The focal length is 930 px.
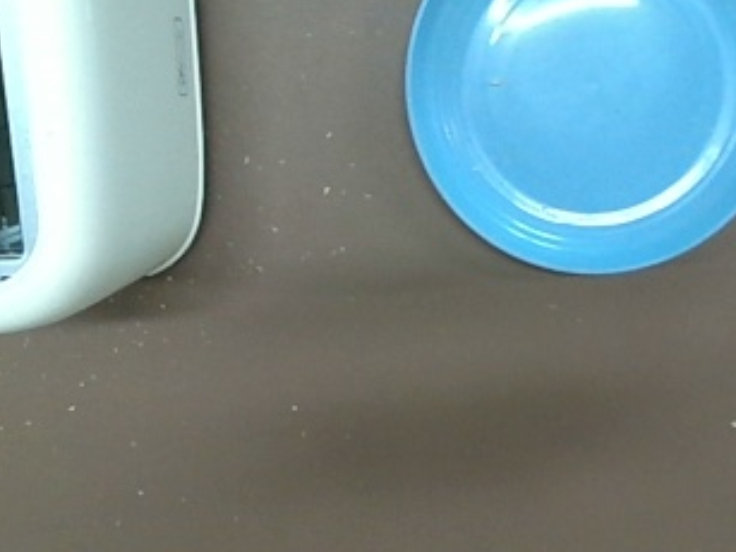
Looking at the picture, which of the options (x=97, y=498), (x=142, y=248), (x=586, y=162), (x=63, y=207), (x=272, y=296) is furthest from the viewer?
(x=97, y=498)

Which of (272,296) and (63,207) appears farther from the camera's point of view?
(272,296)

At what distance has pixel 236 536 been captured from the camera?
1.855 ft

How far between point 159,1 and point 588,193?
23.8 centimetres

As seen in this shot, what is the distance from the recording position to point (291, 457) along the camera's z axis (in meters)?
0.552

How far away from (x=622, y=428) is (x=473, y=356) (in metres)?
0.097

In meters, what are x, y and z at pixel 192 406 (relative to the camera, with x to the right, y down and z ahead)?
(-0.101, 0.077, 0.551)

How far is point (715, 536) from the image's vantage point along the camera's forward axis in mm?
538

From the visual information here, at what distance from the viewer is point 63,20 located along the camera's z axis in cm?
35.3

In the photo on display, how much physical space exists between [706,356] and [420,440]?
17.2cm

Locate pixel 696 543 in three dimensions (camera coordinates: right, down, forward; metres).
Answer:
(0.197, 0.161, 0.540)

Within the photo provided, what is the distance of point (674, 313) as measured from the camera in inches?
20.23

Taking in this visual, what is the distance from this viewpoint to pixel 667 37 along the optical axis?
1.565 ft

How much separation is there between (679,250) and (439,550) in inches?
9.03

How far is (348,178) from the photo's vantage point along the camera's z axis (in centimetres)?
51.5

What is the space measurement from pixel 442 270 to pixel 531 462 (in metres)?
0.126

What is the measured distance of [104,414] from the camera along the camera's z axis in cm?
55.7

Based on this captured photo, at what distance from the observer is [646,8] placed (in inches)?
18.70

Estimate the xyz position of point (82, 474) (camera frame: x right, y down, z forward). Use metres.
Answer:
(-0.169, 0.118, 0.565)

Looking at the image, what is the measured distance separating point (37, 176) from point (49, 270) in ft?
0.120

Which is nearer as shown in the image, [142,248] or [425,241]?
[142,248]

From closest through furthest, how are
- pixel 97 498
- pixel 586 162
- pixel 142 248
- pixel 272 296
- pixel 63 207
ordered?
pixel 63 207, pixel 142 248, pixel 586 162, pixel 272 296, pixel 97 498

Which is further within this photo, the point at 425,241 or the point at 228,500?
the point at 228,500
